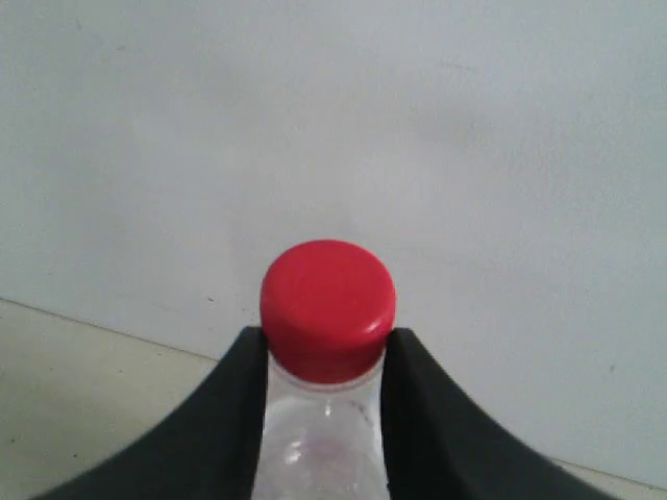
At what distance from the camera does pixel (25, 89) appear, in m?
About 0.248 m
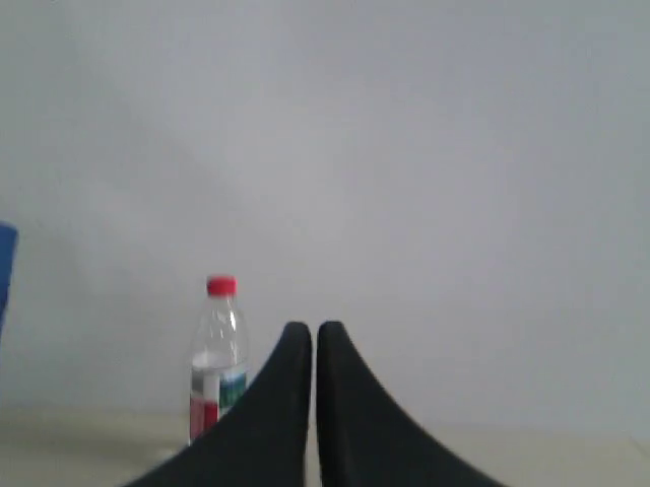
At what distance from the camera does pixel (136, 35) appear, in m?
About 0.668 m
